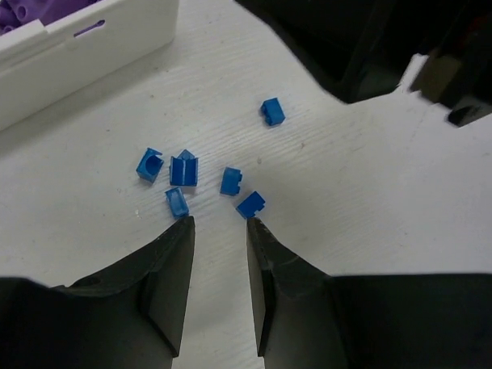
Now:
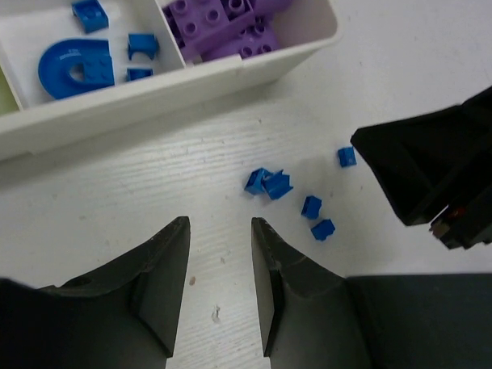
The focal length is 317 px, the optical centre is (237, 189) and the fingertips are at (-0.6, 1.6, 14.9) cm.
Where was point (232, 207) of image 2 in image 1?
[127, 201]
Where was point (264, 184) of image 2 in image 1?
[165, 167]
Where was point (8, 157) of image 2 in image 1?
out of view
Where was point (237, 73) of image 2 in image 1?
[69, 47]
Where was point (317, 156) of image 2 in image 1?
[233, 120]
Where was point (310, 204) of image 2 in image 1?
[226, 178]
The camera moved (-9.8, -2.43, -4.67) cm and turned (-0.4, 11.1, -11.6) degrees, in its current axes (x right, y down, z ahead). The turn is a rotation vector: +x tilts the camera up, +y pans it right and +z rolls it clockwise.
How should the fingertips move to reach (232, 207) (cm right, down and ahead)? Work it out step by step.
Same point in image 1: (127, 201)
Lens distortion: small
With the camera's turn undone = (127, 201) rotated by (0.4, -11.1, 11.6) degrees = (53, 169)
Parallax in x = 53 − 232 = -179 px
Pixels from centre = 53 − 237 = -184 px
Depth = (focal length × move right − pixels from centre × move ahead) / parallax = (317 × (-9.8) − (-184) × (-4.67)) / (-179) = (-3106.6 − 859.28) / (-179) = -3965.88 / (-179) = 22.2 cm
Right of the camera = (x − centre x) × depth / focal length = (232 − 237) × 22.2 / 317 = -0.4 cm
Down from the camera = (y − centre y) × depth / focal length = (207 − 189) × 22.2 / 317 = 1.3 cm
From the fingertips = (right, down, depth) − fingertips = (-0.4, 1.3, 22.2) − (-0.6, 1.6, 14.9) = (0.2, -0.3, 7.3) cm
If I closed now, would that point be between the fingertips? no
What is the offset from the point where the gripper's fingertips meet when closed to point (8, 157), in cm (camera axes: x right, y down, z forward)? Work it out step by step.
Same point in image 1: out of view, so can't triangulate
Estimated depth ≈ 16.7 cm
Right of the camera = (x − centre x) × depth / focal length = (8 − 237) × 16.7 / 317 = -12.1 cm
Down from the camera = (y − centre y) × depth / focal length = (157 − 189) × 16.7 / 317 = -1.7 cm
From the fingertips = (right, down, depth) − fingertips = (-12.1, -1.7, 16.7) − (-0.6, 1.6, 14.9) = (-11.5, -3.3, 1.8) cm
If I closed now, would that point be between the fingertips? no
